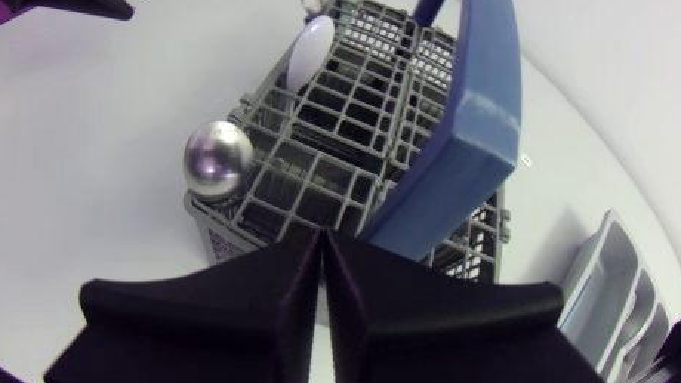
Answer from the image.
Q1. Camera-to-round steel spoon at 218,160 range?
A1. Around 13.4 cm.

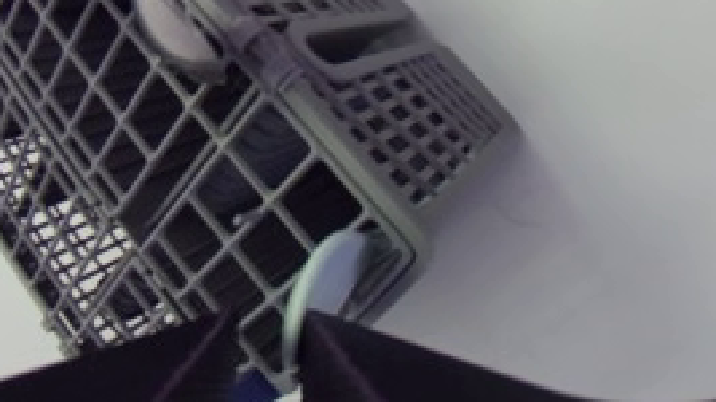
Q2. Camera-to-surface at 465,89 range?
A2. Around 21.1 cm.

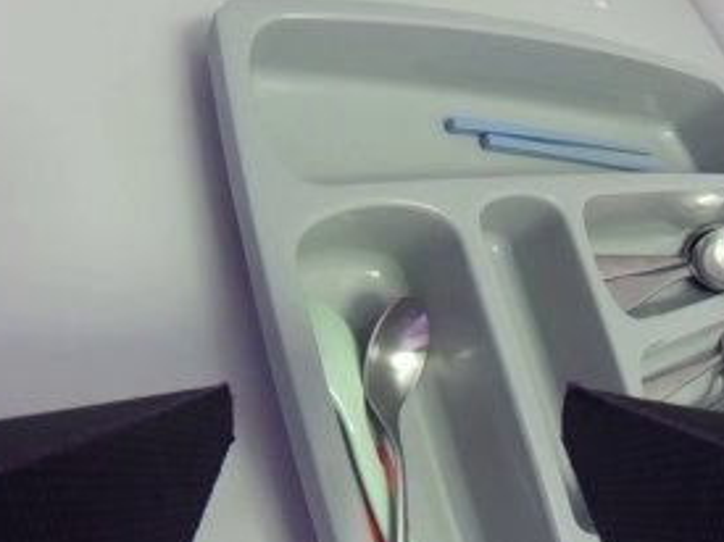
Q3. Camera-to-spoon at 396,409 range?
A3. Around 19.5 cm.

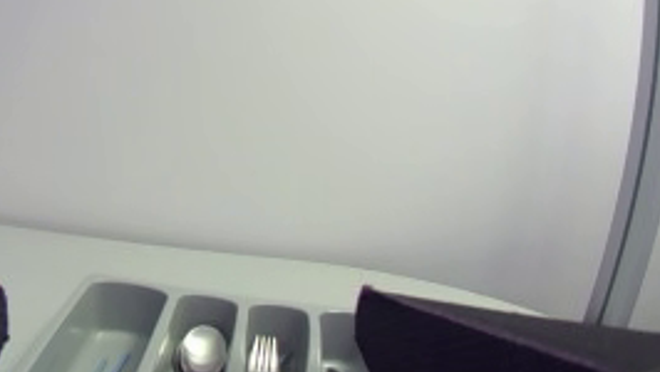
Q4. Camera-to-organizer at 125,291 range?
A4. Around 49.8 cm.

